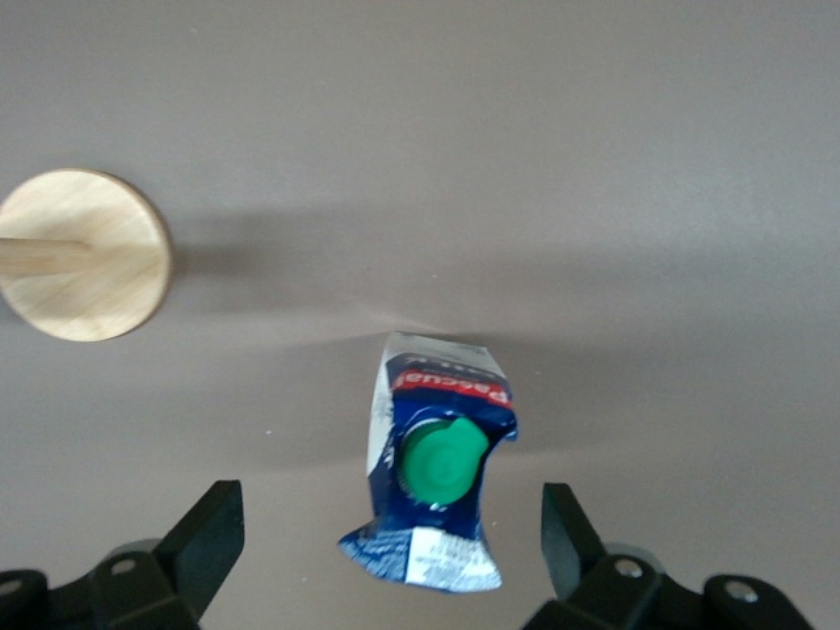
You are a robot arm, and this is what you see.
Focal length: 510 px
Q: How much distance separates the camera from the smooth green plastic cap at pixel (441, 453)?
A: 192 mm
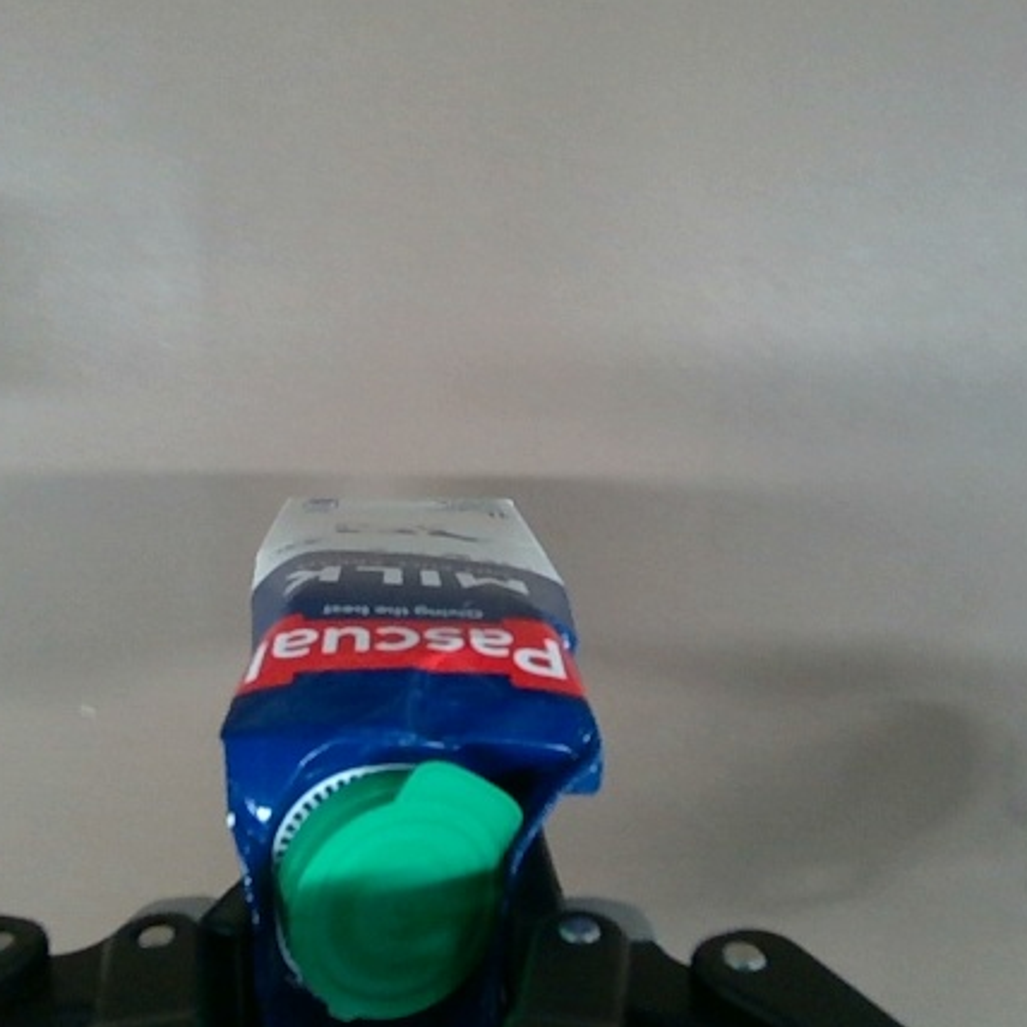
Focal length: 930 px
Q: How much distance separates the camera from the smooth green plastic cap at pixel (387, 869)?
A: 114 mm
